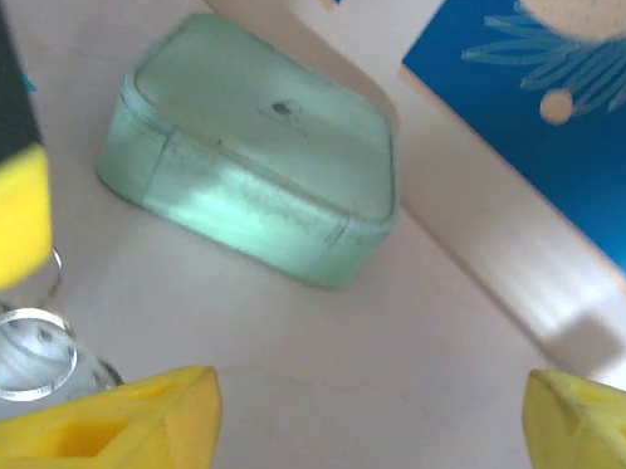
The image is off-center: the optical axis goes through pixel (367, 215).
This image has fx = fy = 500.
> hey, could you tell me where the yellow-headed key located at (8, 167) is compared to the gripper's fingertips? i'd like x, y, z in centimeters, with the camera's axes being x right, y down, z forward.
(-7.6, -4.3, 0.8)
